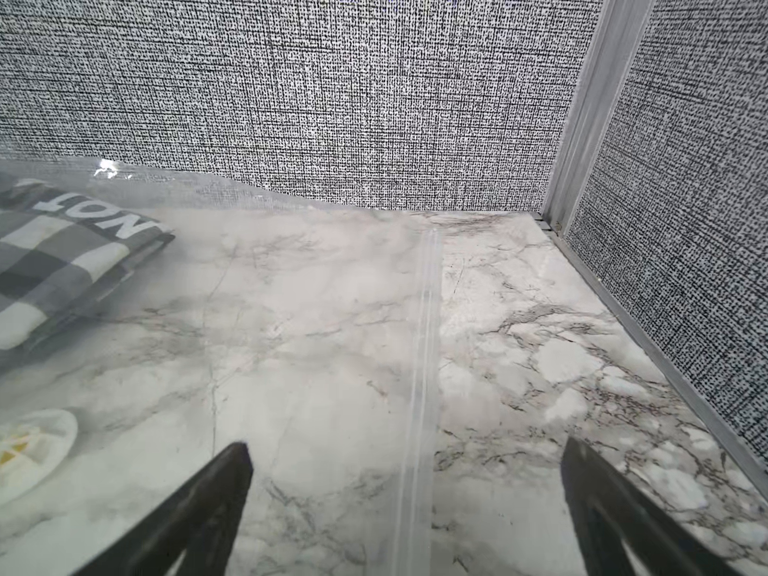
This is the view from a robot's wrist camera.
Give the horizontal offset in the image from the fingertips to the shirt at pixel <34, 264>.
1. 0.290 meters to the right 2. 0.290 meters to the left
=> 2
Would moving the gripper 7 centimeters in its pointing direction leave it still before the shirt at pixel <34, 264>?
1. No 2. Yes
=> 2
